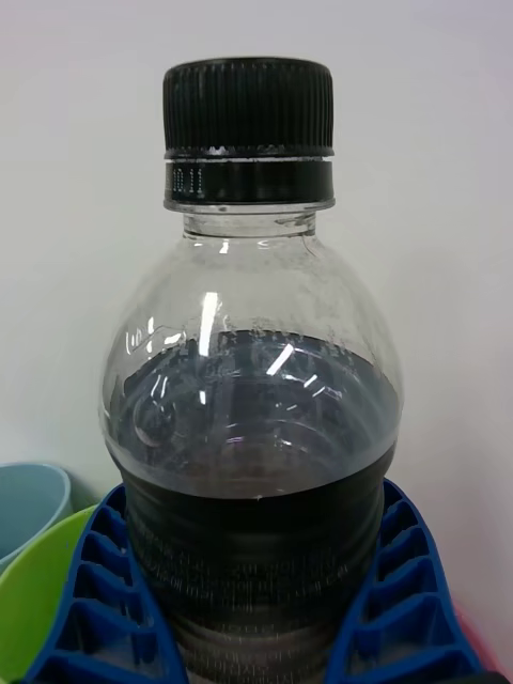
(1) Does the gap between the lens and the point at (139, 94) exceed 20 centimetres? (yes/no)
Solution: yes
(2) Between the point at (122, 42) and the point at (454, 122), what's closest to the camera? Use a full sentence.
Solution: Of the point at (454, 122) and the point at (122, 42), the one nearer the lens is the point at (454, 122).
(3) Distance between the point at (139, 94) and the point at (454, 122) please
Use cm. Use a full sentence.
Solution: The straight-line distance between the point at (139, 94) and the point at (454, 122) is 19 centimetres.
(4) what depth is the point at (372, 9) at
Use cm. Use a full sentence.
Solution: In this image, the depth of the point at (372, 9) is roughly 22 centimetres.
(5) Guess how far the point at (258, 13) is from the lens. Use cm. Use a full sentence.
Solution: The camera depth at the point at (258, 13) is 24 centimetres.
